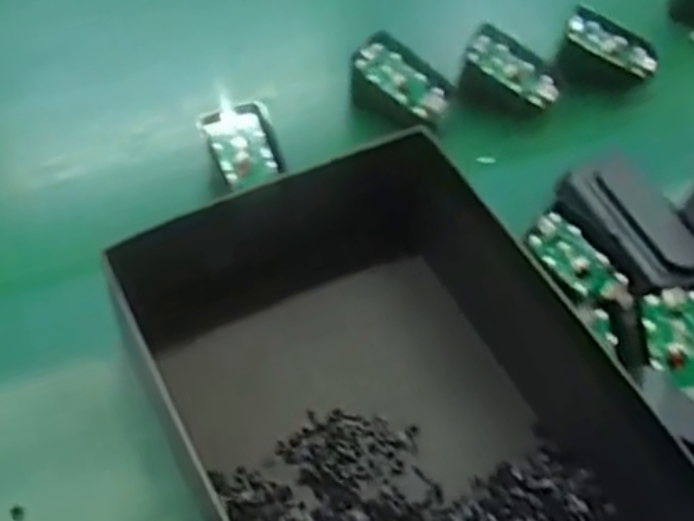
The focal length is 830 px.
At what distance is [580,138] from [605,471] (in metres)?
0.243

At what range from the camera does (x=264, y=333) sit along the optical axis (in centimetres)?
45.6

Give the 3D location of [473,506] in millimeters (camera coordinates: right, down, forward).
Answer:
(60, 119, 410)

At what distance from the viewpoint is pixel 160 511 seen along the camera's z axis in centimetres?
39.4

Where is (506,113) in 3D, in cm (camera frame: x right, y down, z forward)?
(10.7, -10.0, 57.6)

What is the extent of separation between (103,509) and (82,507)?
10 millimetres

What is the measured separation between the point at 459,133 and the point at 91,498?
322 millimetres

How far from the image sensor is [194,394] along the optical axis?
44.1 cm

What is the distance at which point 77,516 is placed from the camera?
1.284 ft

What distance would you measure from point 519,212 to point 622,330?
0.109 meters

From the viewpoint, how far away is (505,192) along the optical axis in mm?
532

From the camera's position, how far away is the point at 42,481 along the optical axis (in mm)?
400

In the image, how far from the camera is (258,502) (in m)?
0.396

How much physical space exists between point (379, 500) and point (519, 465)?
72 mm

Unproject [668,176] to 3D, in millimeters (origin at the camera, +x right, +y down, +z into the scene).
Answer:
(206, -55, 563)

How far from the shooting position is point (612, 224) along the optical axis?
0.508 m

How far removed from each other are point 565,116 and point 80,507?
0.399 metres

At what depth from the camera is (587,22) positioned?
58.2 centimetres
